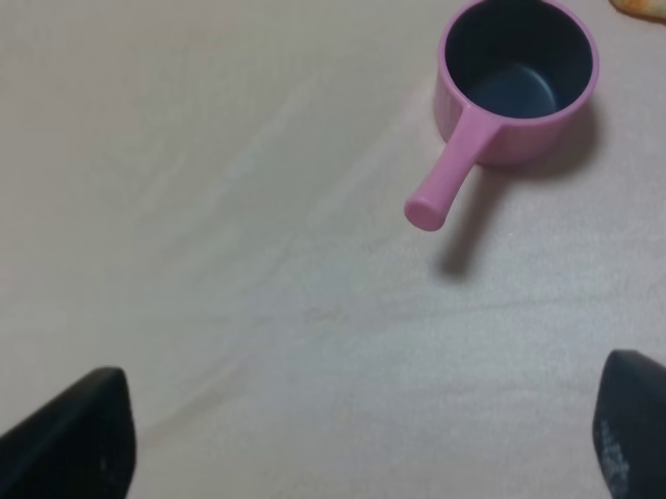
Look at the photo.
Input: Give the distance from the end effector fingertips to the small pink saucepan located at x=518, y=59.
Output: 13.2 inches
